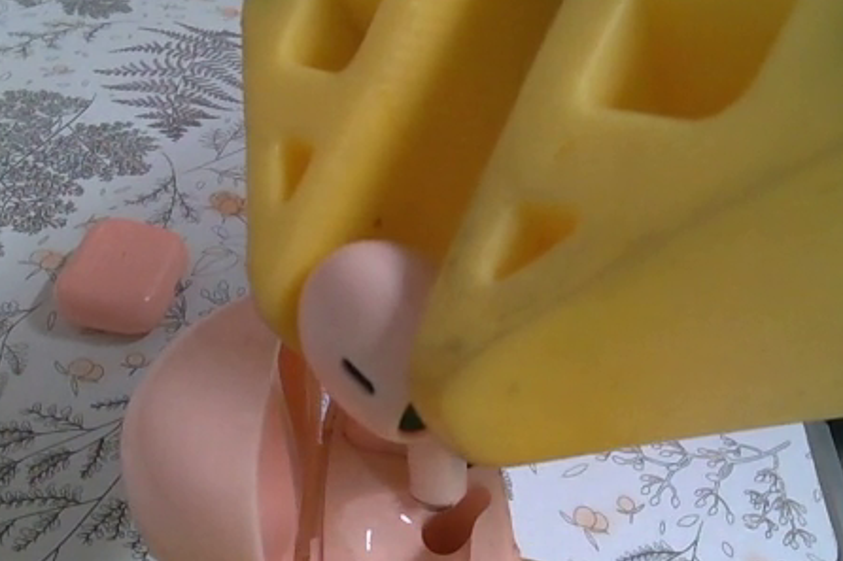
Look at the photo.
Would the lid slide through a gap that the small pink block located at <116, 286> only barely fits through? Yes
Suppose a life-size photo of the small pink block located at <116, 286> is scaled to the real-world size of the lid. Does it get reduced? Yes
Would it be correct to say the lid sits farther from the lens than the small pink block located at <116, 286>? No
